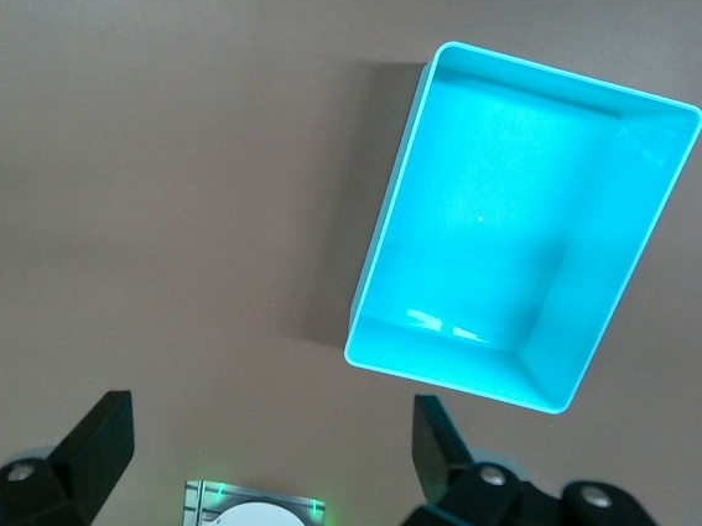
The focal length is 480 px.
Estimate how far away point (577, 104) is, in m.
0.500
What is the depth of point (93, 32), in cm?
50.5
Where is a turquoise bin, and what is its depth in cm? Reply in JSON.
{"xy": [399, 229], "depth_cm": 54.8}
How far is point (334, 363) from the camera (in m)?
0.599
